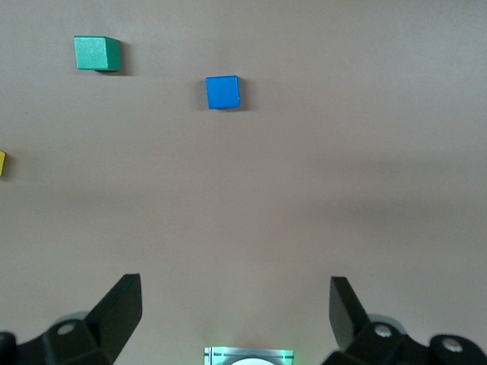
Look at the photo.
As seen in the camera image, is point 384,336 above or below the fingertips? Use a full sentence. Point 384,336 appears below the fingertips in the camera image.
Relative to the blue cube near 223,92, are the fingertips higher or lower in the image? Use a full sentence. In the image, the fingertips appear lower than the blue cube near 223,92.
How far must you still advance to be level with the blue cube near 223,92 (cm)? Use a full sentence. The axial distance from the jaws to the blue cube near 223,92 is 36.5 cm.
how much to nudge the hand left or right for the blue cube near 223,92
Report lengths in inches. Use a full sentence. The side offset from the fingertips to the blue cube near 223,92 works out to 1.8 in left.
